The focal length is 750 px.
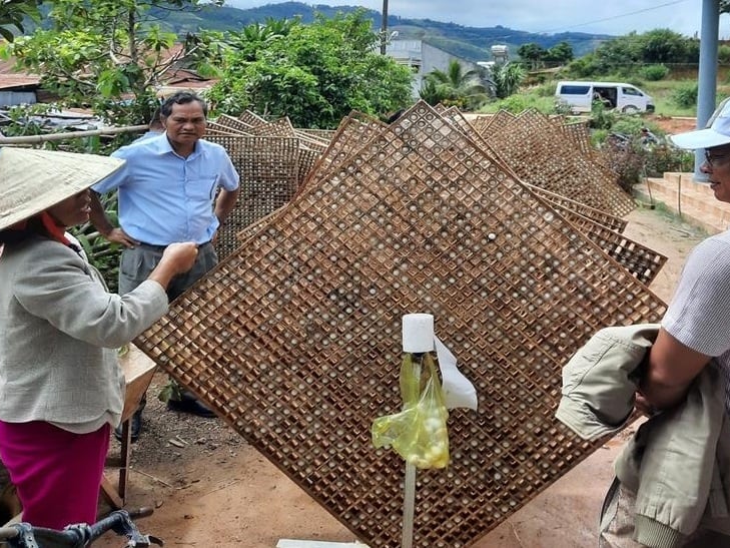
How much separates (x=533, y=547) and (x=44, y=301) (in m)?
2.26

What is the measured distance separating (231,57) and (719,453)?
9.96 meters

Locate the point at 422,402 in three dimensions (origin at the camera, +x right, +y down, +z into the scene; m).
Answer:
(0.17, 0.38, 2.25)

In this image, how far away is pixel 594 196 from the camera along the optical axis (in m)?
7.50

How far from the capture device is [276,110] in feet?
39.9

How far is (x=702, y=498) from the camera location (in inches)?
63.1

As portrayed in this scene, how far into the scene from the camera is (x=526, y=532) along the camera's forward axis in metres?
3.34

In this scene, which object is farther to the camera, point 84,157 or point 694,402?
point 84,157

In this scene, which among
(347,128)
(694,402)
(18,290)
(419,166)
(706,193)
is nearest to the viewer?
(694,402)

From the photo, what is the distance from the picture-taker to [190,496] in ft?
12.3

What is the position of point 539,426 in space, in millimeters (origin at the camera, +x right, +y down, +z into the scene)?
(585, 511, 2522)

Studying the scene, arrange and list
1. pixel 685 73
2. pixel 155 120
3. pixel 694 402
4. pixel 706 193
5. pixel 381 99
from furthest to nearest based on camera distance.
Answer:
pixel 685 73 → pixel 381 99 → pixel 706 193 → pixel 155 120 → pixel 694 402

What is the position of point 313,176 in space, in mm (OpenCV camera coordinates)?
(-206, -392, 3032)

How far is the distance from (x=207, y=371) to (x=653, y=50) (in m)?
49.7

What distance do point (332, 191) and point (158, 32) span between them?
5.99 m

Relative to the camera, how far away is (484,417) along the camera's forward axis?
2546 mm

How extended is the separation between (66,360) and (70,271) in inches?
11.0

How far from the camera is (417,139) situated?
8.13ft

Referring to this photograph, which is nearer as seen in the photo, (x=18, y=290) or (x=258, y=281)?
(x=18, y=290)

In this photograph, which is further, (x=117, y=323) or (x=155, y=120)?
(x=155, y=120)

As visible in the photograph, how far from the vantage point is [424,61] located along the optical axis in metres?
54.7

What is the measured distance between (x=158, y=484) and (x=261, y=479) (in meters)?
0.52

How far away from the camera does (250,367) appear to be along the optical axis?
102 inches
